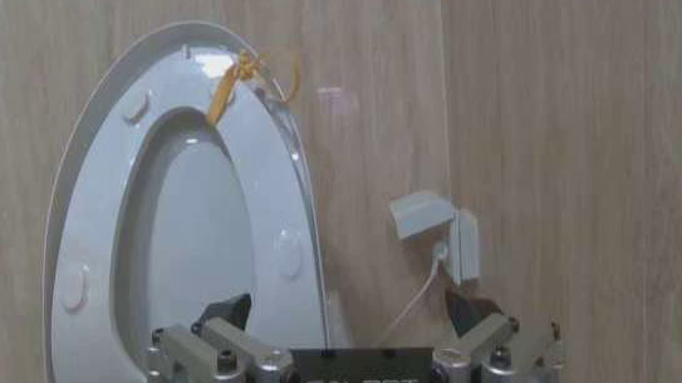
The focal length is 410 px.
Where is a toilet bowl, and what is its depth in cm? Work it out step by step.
Location: (177, 215)
Edges: (45, 254), (317, 240)
Span in pixels = √((317 - 45)² + (254 - 240)²) = 272 px
Real span ≈ 38.5 cm
Distance = focal length · real span / span in pixels = 410 · 38.5 / 272 = 58.0 cm
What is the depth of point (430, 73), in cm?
88.8
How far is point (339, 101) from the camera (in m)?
0.884
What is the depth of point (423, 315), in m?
0.883
